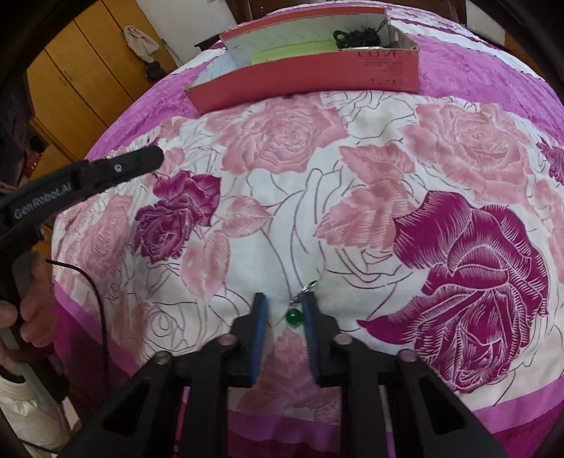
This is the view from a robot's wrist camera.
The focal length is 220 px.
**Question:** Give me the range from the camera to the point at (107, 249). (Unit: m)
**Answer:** 0.171

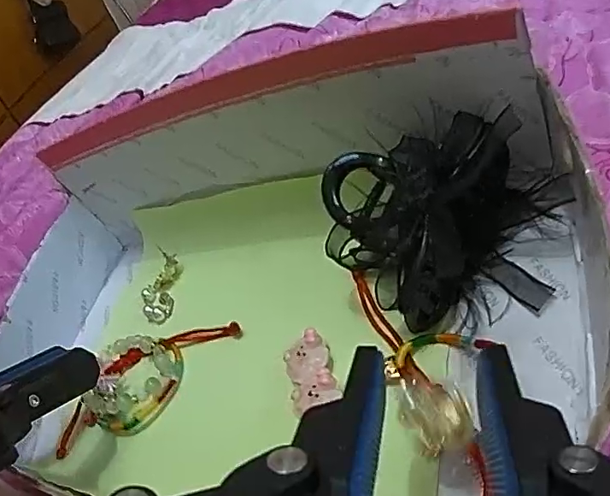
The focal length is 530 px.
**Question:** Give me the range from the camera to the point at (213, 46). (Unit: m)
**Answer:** 0.573

